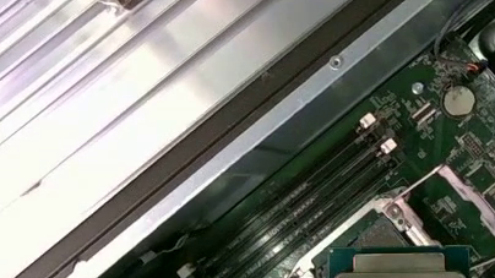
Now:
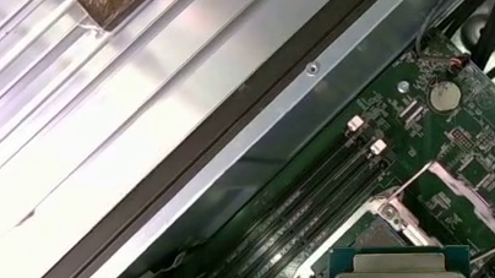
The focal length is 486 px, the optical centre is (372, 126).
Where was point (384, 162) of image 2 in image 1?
[393, 161]
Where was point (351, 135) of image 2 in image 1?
[362, 132]
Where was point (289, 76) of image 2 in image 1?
[312, 68]
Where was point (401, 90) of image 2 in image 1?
[415, 91]
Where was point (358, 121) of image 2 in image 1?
[370, 119]
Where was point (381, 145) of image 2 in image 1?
[392, 144]
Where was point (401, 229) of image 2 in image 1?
[404, 230]
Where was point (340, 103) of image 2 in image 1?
[353, 99]
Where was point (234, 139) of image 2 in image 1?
[252, 126]
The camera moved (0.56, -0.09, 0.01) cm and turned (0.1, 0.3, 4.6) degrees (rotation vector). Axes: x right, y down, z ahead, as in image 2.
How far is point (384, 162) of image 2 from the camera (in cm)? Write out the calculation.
Match in image 1: (393, 161)
Lens distortion: small
Without the rotation = (393, 161) rotated by (-0.1, -0.3, -4.6) degrees = (393, 160)
Shift in x = 393 − 384 = 9 px, too small to triangulate
Depth ≈ 31.5 cm
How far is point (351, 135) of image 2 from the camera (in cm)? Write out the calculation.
Match in image 1: (362, 132)
Lens distortion: small
Without the rotation = (362, 132) rotated by (-0.1, -0.3, -4.6) degrees = (360, 134)
Shift in x = 360 − 351 = 9 px, too small to triangulate
Depth ≈ 31.5 cm
